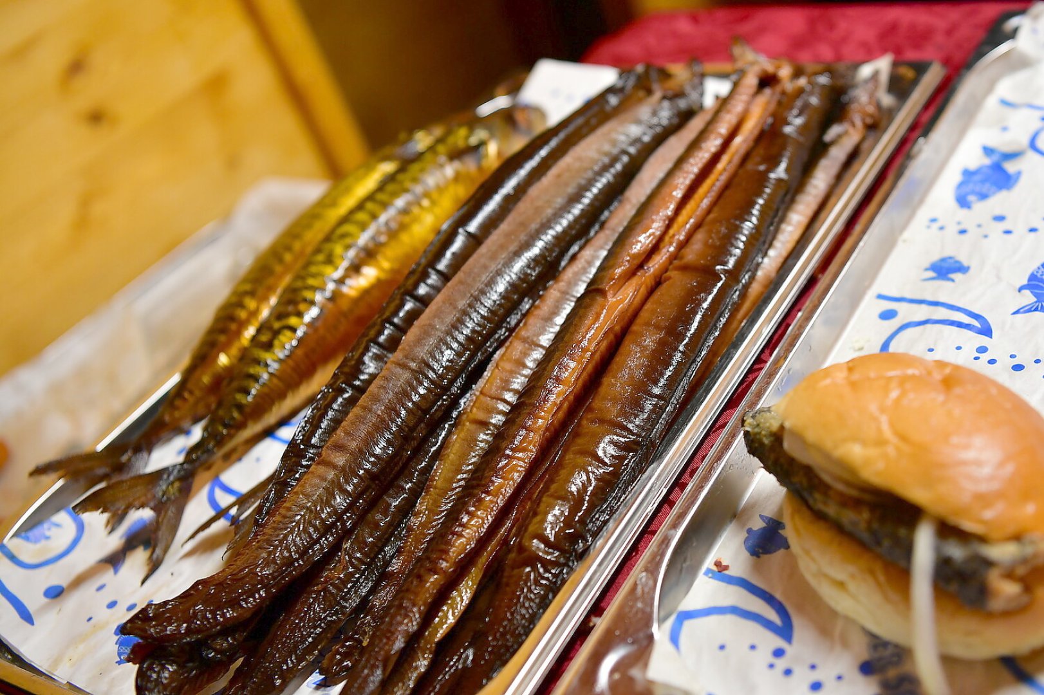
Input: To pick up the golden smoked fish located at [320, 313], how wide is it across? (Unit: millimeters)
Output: 49 millimeters
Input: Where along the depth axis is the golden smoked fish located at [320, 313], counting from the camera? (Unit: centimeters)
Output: 54.9 centimeters
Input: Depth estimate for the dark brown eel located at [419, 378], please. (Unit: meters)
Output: 0.442 meters
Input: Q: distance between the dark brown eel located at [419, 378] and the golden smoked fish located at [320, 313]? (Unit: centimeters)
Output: 13.0 centimeters
